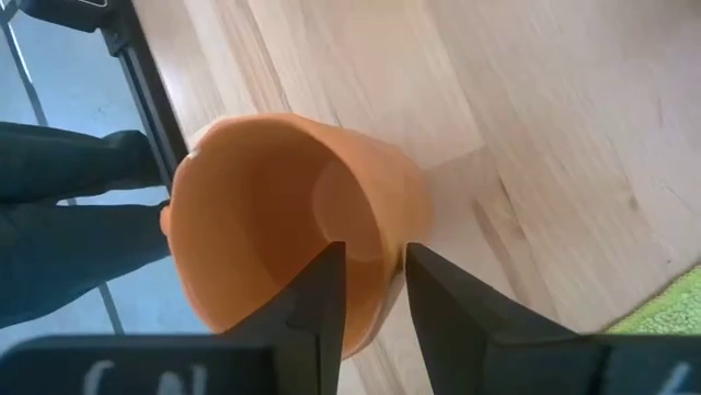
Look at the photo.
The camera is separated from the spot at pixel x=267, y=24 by 21.4 cm.
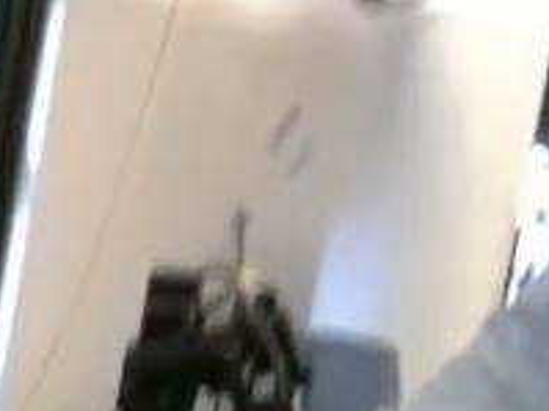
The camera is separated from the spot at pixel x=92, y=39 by 184.2 cm.
